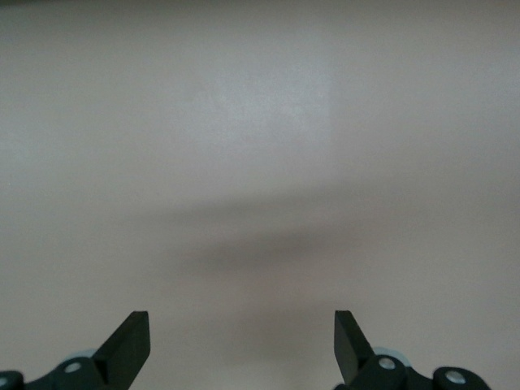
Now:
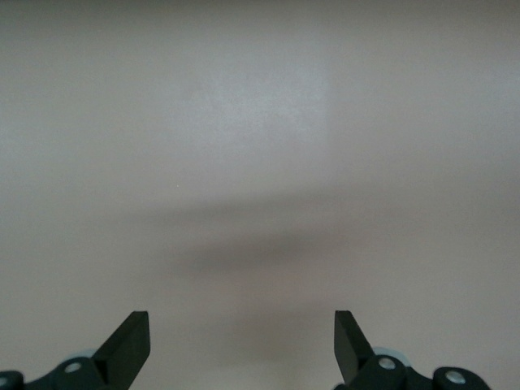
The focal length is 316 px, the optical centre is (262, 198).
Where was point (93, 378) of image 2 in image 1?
on the gripper
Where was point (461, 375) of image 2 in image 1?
on the gripper
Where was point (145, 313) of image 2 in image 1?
on the gripper
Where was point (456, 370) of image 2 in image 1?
on the gripper
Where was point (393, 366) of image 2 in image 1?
on the gripper
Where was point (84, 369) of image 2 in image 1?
on the gripper
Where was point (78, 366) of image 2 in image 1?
on the gripper
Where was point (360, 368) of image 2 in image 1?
on the gripper
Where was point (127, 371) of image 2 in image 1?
on the gripper
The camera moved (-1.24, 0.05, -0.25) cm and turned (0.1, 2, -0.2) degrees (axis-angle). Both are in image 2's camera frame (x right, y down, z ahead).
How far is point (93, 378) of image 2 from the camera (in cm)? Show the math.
Match in image 1: it moves with the camera, so can't triangulate
Depth ≈ 9.7 cm
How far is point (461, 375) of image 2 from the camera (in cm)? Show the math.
Match in image 1: it moves with the camera, so can't triangulate
Depth ≈ 9.4 cm
